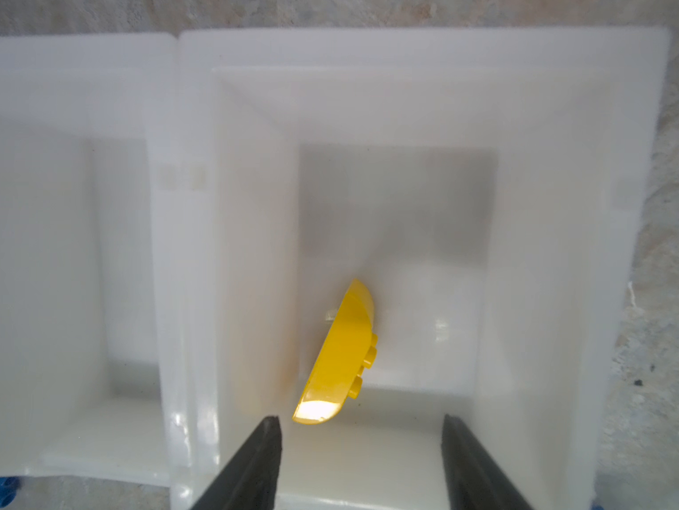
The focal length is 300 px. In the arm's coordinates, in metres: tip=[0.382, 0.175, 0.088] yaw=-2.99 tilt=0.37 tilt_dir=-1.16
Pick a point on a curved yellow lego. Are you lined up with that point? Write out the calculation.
Curved yellow lego: pixel (349, 350)
Spot straight below the gripper: (382, 348)
Gap right in the image ≈ -0.013 m
Gap up in the image ≈ 0.010 m
Image right, in the arm's axes = (cos(yaw), sin(yaw)) = (cos(-2.99), sin(-2.99)) = (-0.989, -0.151)
Image up, in the arm's axes = (-sin(yaw), cos(yaw)) = (0.151, -0.989)
Move = gap right × image right + gap up × image up = -0.013 × (-0.989, -0.151) + 0.010 × (0.151, -0.989) = (0.014, -0.008) m
Target = tip + move = (0.382, 0.175) + (0.014, -0.008) = (0.396, 0.167) m
Length of the move = √(0.014² + (-0.008)²) = 0.016 m
Lined up (within 0.02 m)? 0.016 < 0.02, so yes
